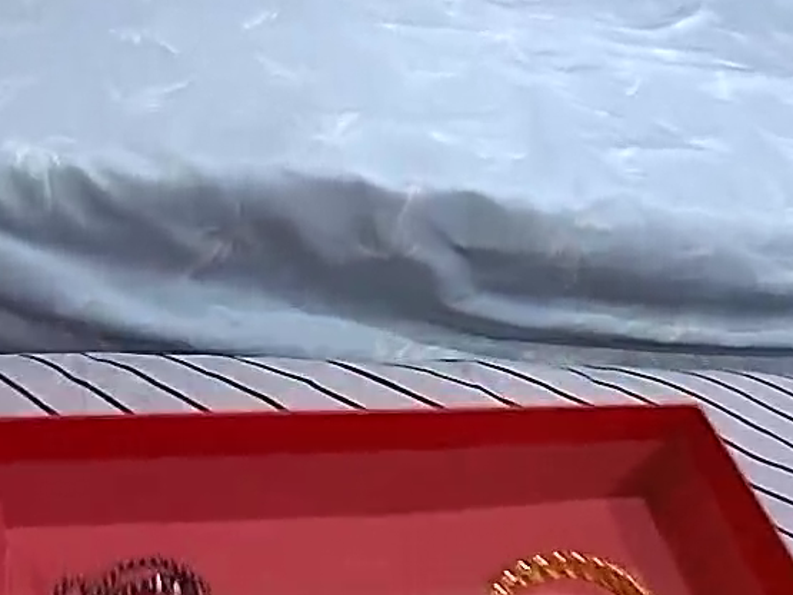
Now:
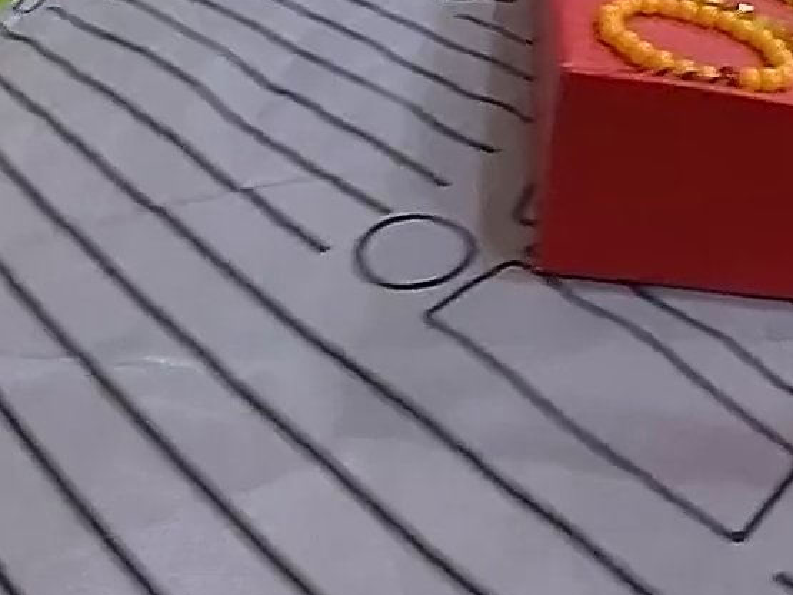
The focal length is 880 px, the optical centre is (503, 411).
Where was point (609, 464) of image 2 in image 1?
out of view
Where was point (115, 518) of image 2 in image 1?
out of view
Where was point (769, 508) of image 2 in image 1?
out of view
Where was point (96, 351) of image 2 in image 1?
out of view
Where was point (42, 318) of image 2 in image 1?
out of view
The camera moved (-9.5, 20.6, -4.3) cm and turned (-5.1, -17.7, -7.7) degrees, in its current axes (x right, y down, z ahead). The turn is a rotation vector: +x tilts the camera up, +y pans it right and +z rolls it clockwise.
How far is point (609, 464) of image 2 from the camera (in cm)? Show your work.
Same point in image 1: out of view, so can't triangulate
Estimated depth ≈ 15.7 cm
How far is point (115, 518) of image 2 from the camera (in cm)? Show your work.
Same point in image 1: out of view, so can't triangulate
Estimated depth ≈ 13.7 cm
